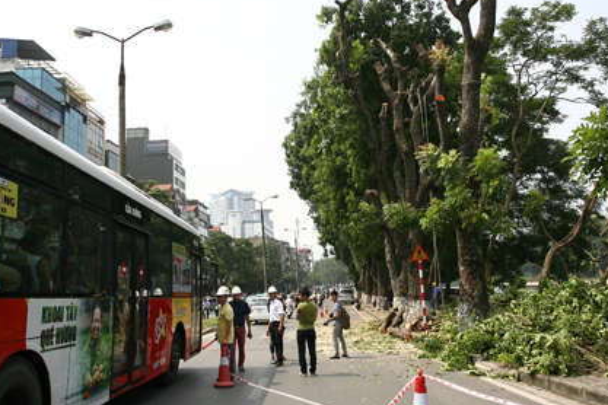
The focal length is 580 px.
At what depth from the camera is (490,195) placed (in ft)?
43.1

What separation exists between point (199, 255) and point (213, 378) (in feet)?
9.22

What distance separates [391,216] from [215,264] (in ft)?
18.9

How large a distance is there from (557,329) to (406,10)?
647 inches

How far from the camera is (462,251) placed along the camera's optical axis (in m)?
14.4

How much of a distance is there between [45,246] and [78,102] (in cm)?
5661

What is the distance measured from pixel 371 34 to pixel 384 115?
175 inches

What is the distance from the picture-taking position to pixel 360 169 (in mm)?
24339

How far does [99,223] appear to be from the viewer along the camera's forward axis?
6827 mm

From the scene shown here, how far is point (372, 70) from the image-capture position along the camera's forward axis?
23268mm

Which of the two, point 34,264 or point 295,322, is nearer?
point 34,264

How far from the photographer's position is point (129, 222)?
7.96 m

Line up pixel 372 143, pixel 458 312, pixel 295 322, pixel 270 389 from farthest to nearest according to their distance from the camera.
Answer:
1. pixel 295 322
2. pixel 372 143
3. pixel 458 312
4. pixel 270 389

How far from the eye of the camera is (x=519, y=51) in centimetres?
2087

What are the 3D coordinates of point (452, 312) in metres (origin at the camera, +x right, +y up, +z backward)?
(4.77, -3.52, -18.70)

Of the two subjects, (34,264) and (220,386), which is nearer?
(34,264)

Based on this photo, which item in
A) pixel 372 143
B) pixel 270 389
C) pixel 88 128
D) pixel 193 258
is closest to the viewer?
pixel 270 389

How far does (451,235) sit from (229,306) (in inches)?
910

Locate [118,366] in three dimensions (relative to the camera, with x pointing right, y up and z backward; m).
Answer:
(-2.34, -2.07, -7.42)

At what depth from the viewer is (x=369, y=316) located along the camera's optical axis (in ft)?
107

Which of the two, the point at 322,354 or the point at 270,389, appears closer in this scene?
the point at 270,389

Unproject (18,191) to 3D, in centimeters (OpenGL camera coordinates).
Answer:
(-238, 9, -486)

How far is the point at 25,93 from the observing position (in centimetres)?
4769
